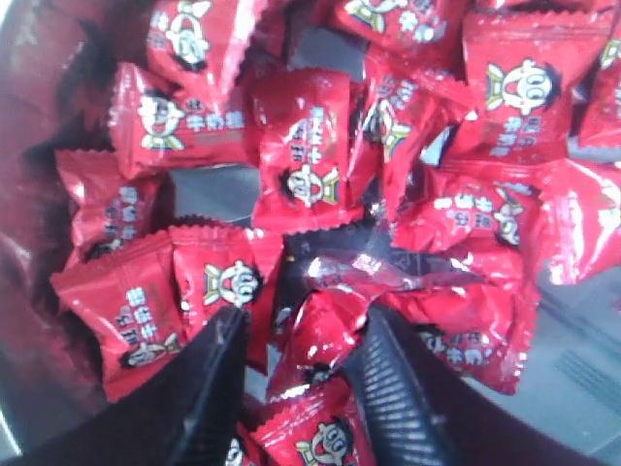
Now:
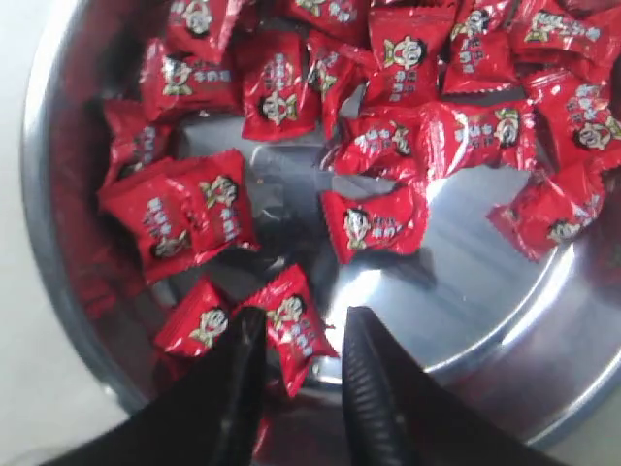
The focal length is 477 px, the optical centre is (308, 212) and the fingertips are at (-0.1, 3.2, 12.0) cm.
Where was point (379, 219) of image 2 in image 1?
[461, 339]
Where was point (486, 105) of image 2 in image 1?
out of view
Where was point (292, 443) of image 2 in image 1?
out of view
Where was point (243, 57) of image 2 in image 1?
[261, 101]
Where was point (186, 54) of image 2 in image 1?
[176, 87]
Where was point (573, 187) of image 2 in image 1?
out of view
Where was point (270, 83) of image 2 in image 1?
[300, 153]
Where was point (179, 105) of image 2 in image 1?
[165, 162]
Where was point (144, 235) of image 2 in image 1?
[114, 337]
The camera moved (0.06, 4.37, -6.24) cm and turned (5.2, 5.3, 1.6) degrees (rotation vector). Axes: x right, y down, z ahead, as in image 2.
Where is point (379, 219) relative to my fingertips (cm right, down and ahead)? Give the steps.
Same point in image 1: (461, 339)
Lens distortion: small
Without the rotation = (461, 339) rotated by (-5.2, -5.3, -1.6) degrees = (421, 379)
Parallax in y = 379 - 219 = 160 px
Pixels from centre = 379 - 212 = 167 px
Depth = (focal length * move down - pixels from centre * move ahead) / parallax = (477 * 4.37 - 167 * (-6.24)) / 160 = (2084.49 - (-1042.08)) / 160 = 3126.57 / 160 = 19.5 cm
Right of the camera = (x - centre x) * depth / focal length = (379 - 308) * 19.5 / 477 = 2.9 cm
Down from the camera = (y - centre y) * depth / focal length = (219 - 212) * 19.5 / 477 = 0.3 cm
From the fingertips = (right, down, depth) - fingertips = (2.9, 0.3, 19.5) - (-0.1, 3.2, 12.0) = (3.0, -2.9, 7.5) cm
Between the fingers? no
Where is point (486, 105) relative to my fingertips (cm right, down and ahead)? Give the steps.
Same point in image 1: out of view, so can't triangulate
Depth ~ 19.4 cm
Right of the camera = (x - centre x) * depth / focal length = (486 - 308) * 19.4 / 477 = 7.2 cm
Down from the camera = (y - centre y) * depth / focal length = (105 - 212) * 19.4 / 477 = -4.4 cm
From the fingertips = (right, down, depth) - fingertips = (7.2, -4.4, 19.4) - (-0.1, 3.2, 12.0) = (7.3, -7.6, 7.4) cm
Between the fingers? no
